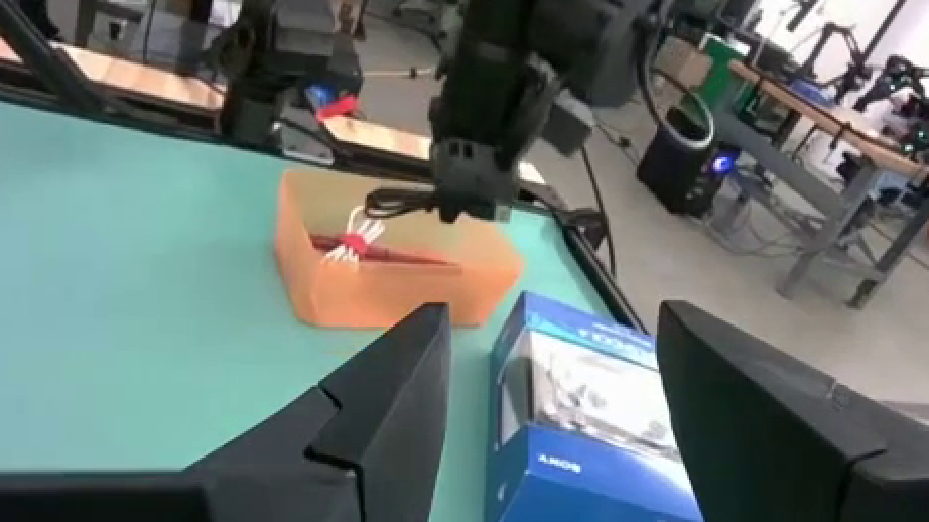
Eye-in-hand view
- How far left/right must the TCP travel to sit in line with the tray at pixel 389,271? I need it in cm. Count left as positive.
= 9.4
- How much does the wrist need to advance for the fingertips to be even with the blue box at pixel 571,432? I need it in cm.
= 22.6
- In the left-right direction, how far is the blue box at pixel 571,432 from the fingers? I need it in cm. Positive means left.
= -2.7
- Before grasping, in my camera's picture, do I need to go up or down to point straight at the blue box at pixel 571,432?
= down
- What is the projected distance from the fingertips to the tray at pixel 389,271 along the approach direction? I need it in cm.
= 32.8
